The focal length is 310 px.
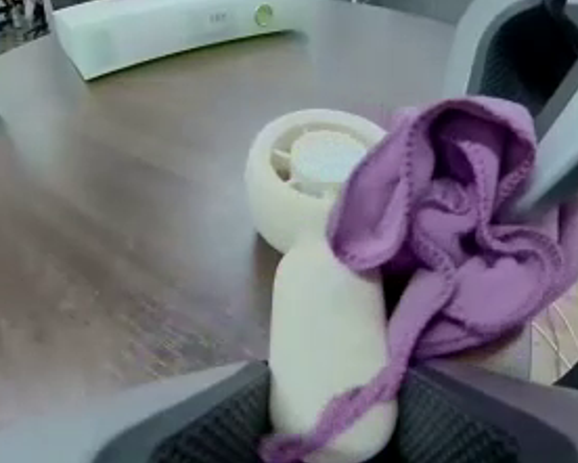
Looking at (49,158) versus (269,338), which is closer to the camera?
(269,338)

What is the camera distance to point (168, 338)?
123mm

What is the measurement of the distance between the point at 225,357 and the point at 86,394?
56 millimetres

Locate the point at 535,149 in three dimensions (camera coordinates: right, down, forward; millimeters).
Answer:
(84, -27, 87)

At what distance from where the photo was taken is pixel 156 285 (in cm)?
13.9

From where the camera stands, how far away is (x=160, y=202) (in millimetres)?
176

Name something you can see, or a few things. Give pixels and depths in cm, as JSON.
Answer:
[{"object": "little fan", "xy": [313, 172], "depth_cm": 11.7}]

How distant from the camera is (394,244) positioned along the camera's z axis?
100 millimetres

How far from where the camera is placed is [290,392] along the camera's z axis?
8.9 centimetres

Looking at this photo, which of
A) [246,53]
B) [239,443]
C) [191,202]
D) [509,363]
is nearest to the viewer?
[239,443]

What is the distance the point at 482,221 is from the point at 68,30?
0.416 m

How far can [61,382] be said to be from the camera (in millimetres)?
108

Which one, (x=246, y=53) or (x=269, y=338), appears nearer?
(x=269, y=338)

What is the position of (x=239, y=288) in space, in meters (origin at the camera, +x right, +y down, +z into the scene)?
(-0.022, 0.025, 0.139)

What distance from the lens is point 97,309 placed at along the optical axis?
5.13 inches

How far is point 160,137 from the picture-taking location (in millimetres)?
221

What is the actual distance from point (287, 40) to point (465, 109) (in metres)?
0.375
